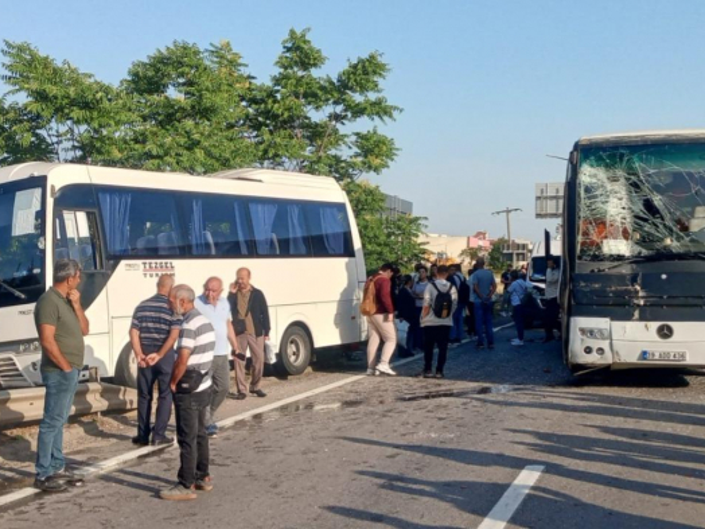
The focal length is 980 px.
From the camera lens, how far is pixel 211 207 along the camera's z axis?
1529cm

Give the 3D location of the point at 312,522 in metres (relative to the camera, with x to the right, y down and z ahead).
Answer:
(-0.27, 1.75, 6.69)

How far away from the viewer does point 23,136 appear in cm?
2240

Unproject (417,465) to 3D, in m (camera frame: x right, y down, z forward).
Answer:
(0.57, 1.74, 8.58)

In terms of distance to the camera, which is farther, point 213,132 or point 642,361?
point 213,132

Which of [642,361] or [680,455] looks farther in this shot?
[642,361]

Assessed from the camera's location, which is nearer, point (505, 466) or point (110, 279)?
point (505, 466)

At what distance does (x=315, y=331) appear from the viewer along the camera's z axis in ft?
56.6

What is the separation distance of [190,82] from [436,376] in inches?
595

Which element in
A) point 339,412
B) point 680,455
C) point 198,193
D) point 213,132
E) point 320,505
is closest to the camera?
point 320,505

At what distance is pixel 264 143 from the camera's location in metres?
31.8

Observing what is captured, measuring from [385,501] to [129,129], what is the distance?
18.7 metres

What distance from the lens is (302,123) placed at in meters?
32.9

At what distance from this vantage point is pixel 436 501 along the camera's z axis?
23.7 feet

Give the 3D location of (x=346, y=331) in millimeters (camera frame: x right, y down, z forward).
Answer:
(-112, 1237, 18109)

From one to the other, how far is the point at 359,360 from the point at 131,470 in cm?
1109

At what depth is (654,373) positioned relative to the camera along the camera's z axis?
15.6m

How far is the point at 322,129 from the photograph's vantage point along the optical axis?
32.7 meters

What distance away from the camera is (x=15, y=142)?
74.8 feet

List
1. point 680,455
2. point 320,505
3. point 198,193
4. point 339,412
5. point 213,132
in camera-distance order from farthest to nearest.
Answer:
point 213,132, point 198,193, point 339,412, point 680,455, point 320,505

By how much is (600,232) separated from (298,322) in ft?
19.0

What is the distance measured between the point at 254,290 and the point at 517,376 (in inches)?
182

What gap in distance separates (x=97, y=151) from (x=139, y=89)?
484 centimetres
